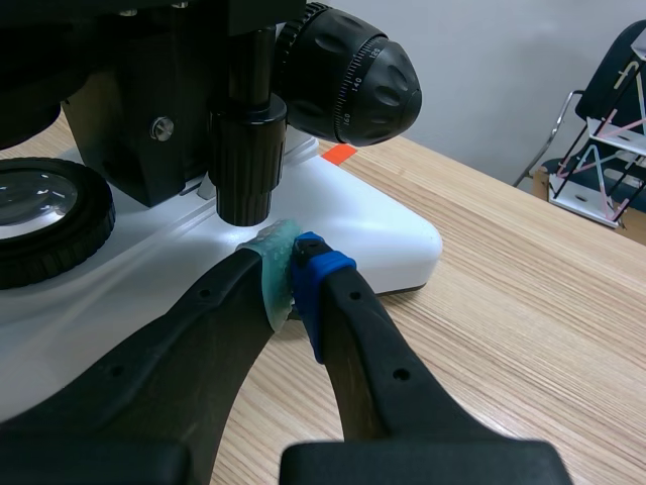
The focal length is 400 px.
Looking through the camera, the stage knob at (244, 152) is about 13 centimeters away.
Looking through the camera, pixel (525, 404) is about 22 centimeters away.
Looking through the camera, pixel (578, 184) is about 89 centimeters away.
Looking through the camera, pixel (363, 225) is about 22 centimeters away.
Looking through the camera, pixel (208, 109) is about 13 centimeters away.
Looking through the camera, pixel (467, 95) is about 111 centimeters away.
